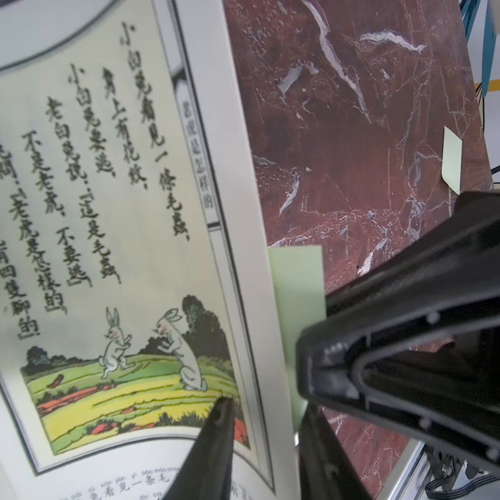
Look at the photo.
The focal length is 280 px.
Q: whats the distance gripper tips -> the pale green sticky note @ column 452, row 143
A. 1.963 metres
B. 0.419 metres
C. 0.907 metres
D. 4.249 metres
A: B
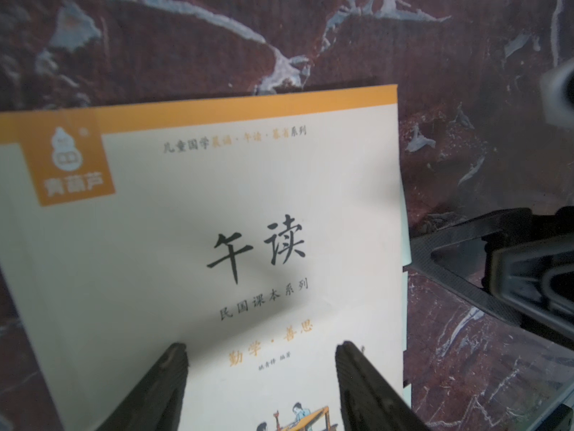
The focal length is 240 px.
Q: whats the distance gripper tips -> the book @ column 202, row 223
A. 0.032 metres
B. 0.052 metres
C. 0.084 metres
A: B
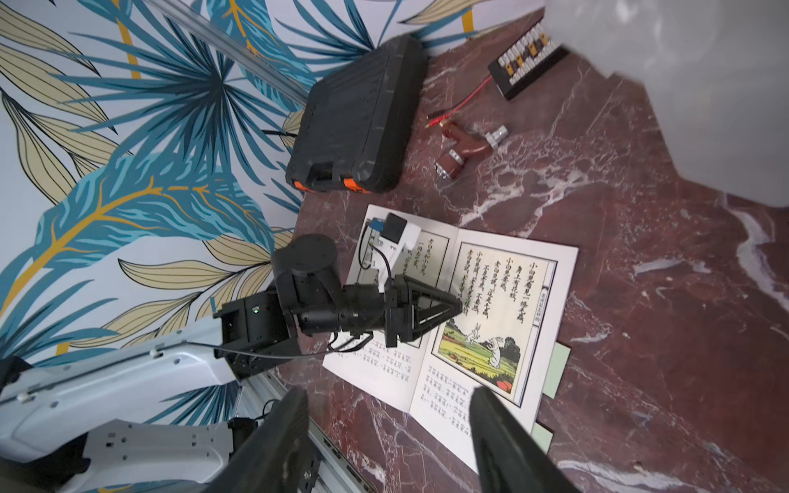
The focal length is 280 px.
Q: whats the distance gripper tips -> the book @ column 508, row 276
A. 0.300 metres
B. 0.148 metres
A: A
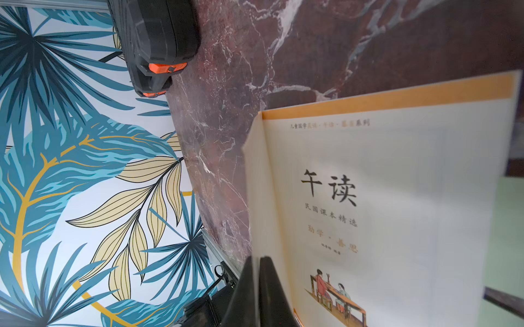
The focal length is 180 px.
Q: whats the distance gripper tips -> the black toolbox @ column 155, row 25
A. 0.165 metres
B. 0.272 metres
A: B
